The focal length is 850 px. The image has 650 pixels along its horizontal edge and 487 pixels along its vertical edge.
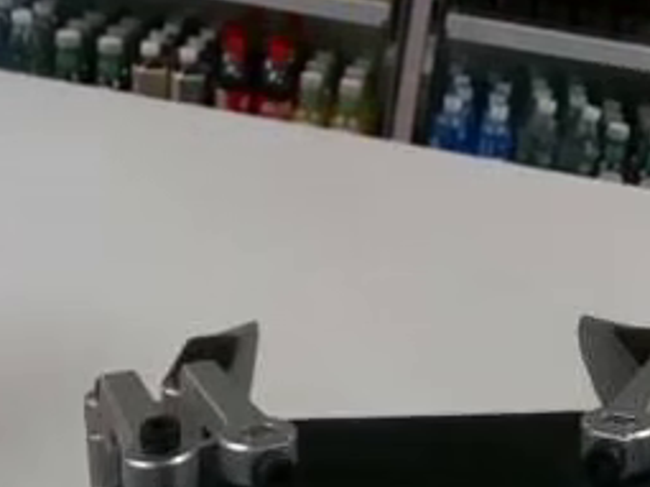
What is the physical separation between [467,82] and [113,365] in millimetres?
1311

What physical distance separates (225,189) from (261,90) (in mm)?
983

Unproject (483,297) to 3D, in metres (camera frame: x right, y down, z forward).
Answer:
(0.090, 0.030, 0.474)

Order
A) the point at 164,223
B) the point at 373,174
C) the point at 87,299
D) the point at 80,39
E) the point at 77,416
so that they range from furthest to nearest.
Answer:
the point at 80,39
the point at 373,174
the point at 164,223
the point at 87,299
the point at 77,416

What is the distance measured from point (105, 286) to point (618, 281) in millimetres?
297

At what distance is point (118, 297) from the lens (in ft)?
1.454

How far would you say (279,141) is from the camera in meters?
0.636

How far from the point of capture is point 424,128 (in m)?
1.466

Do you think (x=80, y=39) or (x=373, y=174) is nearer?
(x=373, y=174)

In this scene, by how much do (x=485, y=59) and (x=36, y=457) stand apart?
4.757 ft

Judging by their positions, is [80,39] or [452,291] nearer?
[452,291]

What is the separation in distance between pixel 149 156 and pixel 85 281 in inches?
6.27

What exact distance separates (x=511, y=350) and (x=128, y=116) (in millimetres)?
351

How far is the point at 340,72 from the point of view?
1.597 metres

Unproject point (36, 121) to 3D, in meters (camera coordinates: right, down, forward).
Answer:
(-0.199, -0.086, 0.620)

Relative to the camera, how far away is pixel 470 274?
496 millimetres

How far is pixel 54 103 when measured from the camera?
0.650 m

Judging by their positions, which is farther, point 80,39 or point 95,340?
point 80,39

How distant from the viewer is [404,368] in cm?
41.2

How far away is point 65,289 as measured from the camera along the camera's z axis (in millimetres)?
445

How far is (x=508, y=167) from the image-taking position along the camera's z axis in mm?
635

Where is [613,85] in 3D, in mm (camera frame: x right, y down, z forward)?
(575, -315, 1617)

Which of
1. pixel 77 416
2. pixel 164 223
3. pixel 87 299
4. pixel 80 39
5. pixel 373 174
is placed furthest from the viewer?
pixel 80 39
